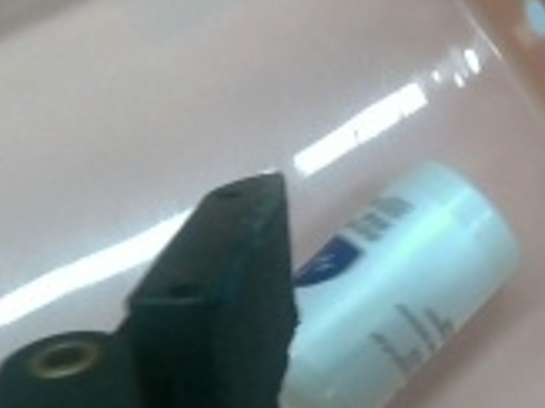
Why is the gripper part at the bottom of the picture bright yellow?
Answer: It isn't yellow; the gripper part is black or very dark.
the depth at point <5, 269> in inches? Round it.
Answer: Around 7 in
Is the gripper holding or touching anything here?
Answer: Unclear; it overlaps a white cylinder
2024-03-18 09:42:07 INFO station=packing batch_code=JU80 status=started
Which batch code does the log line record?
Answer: JU80
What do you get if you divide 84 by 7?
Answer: Dividing 84 by 7 gives 12.
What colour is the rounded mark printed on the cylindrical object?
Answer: Dark blue
